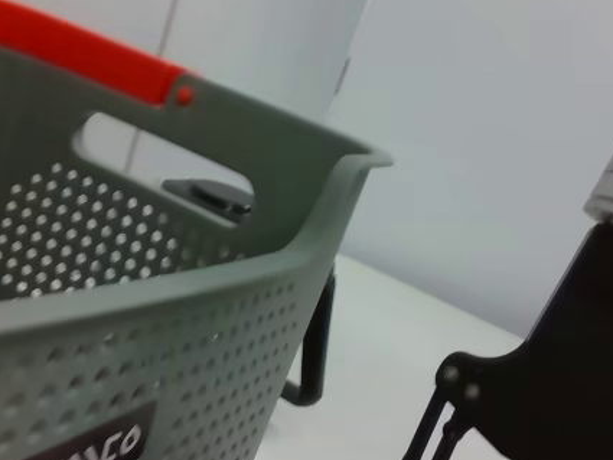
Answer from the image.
The range from the camera to the spot at pixel (504, 351) is 33.9 inches.
The range from the camera to the spot at pixel (149, 338) is 9.6 inches.
The range from the camera to the spot at pixel (605, 16) is 35.4 inches.
The range from the camera to the spot at pixel (18, 25) is 17.9 inches.
The range from the camera to the spot at pixel (612, 395) is 13.2 inches.
The range from the camera to the spot at pixel (80, 175) is 18.1 inches.
The Euclidean distance from the spot at pixel (605, 16) to the spot at pixel (612, 395) measures 25.6 inches.
The z-distance from the camera to the spot at pixel (237, 120) is 16.5 inches.
